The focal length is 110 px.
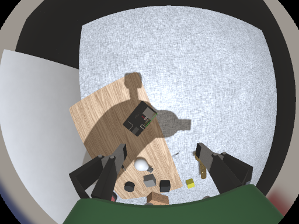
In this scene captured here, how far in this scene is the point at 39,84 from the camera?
0.321 m

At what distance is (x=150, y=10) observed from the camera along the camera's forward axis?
0.232 m

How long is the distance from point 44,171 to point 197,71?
76.1 centimetres

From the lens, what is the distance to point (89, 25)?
0.797 ft

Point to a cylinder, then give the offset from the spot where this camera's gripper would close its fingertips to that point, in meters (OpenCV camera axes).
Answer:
(129, 187), offset (-0.086, 0.194, 0.141)

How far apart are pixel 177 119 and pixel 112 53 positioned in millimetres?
259

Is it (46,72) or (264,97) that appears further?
(46,72)

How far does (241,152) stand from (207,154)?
0.356 metres

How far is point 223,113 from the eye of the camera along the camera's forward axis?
0.269 metres

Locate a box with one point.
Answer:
(157,199)

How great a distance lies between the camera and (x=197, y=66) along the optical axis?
25.5 centimetres

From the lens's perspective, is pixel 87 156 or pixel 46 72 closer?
pixel 46 72

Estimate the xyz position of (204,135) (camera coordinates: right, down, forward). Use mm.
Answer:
(163, 70, 280)

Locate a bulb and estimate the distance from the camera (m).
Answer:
(142,165), 0.263 m

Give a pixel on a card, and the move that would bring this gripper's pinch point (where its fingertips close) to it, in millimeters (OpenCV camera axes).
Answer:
[139,118], offset (-44, -39, 131)

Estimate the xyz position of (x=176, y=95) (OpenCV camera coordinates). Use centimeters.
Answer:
(6.9, -4.3, 26.8)

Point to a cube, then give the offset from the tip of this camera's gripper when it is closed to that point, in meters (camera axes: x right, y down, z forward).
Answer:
[150, 180], offset (-0.018, 0.150, 0.126)

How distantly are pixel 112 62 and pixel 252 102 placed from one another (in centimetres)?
49.1

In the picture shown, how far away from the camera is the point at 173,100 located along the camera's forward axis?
270 millimetres

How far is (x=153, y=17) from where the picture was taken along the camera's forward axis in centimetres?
23.6

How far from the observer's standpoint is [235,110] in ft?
0.870
